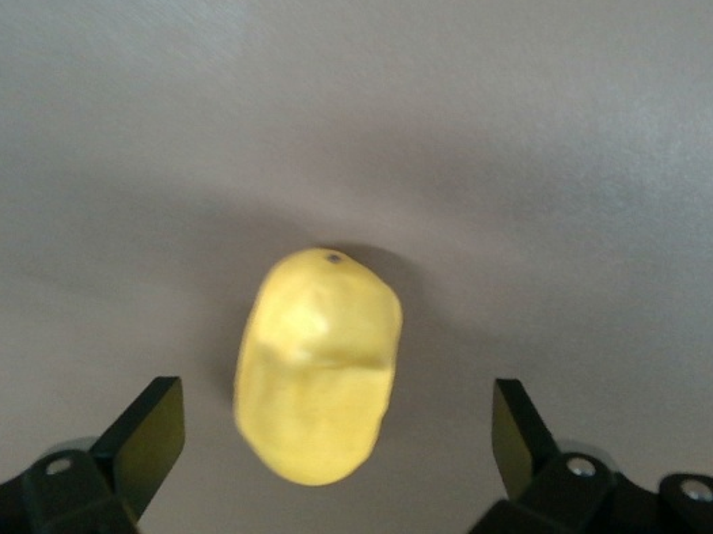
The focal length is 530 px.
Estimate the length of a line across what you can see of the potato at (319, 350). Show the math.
True size: about 7.7 cm
Edge pixels: (292, 479), (340, 252)
Size in pixels = sqrt((340 - 292)^2 + (479 - 252)^2) = 232 px
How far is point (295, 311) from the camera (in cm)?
15.4
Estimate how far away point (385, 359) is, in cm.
16.7
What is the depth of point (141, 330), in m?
0.19
